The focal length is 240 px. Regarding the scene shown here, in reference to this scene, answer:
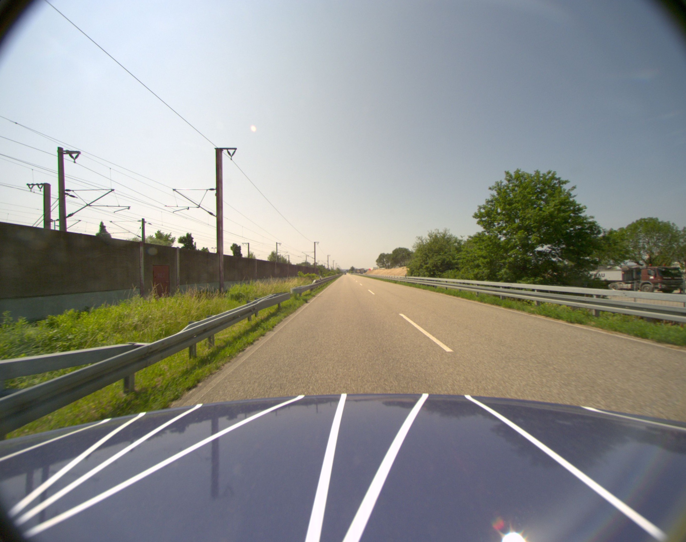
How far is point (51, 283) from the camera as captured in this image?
808cm

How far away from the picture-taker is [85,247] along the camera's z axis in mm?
9119

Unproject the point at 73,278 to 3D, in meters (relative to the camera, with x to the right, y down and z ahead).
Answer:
(-9.81, 0.19, 8.71)

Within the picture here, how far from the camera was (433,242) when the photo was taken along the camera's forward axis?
28.4m

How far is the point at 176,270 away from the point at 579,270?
79.2 feet

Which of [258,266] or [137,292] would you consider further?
[258,266]

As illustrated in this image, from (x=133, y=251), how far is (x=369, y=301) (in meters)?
11.5

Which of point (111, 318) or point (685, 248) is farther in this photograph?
point (685, 248)

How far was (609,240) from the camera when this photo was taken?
1245 cm

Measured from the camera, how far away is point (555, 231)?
13.3 meters

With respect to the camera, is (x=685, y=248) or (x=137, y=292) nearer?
(x=137, y=292)

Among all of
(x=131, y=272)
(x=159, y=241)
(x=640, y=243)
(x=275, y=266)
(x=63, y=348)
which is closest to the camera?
(x=63, y=348)

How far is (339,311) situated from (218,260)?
13.0m

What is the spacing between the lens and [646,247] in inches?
1544

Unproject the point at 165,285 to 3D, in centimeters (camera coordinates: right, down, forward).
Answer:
(-977, 66, 1316)

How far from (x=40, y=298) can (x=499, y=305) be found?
16.1 meters

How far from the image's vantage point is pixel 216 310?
9849 mm

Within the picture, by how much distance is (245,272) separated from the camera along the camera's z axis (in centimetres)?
2360

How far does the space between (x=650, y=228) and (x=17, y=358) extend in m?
66.5

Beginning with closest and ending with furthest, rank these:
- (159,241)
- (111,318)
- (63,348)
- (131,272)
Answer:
(63,348) < (111,318) < (131,272) < (159,241)

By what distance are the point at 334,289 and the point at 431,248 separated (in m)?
12.2

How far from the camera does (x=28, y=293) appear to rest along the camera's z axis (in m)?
7.49

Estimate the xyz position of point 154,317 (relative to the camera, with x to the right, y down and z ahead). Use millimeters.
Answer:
(-5353, 1245, 6776)
